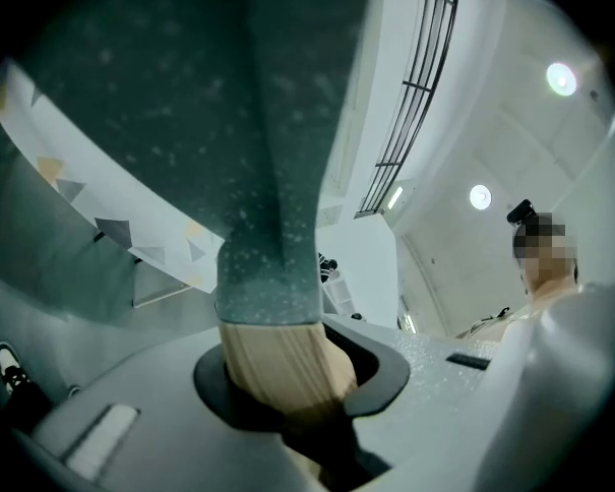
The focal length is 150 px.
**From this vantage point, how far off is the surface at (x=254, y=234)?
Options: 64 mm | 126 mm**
64 mm

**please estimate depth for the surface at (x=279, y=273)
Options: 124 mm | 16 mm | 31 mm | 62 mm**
62 mm

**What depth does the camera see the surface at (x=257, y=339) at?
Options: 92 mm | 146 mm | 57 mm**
57 mm

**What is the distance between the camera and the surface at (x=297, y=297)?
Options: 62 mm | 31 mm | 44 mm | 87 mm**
62 mm

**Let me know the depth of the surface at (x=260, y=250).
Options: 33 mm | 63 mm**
63 mm

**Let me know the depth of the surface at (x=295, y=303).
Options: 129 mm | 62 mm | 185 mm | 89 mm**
62 mm

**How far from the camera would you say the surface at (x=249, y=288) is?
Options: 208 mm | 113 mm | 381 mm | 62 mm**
62 mm

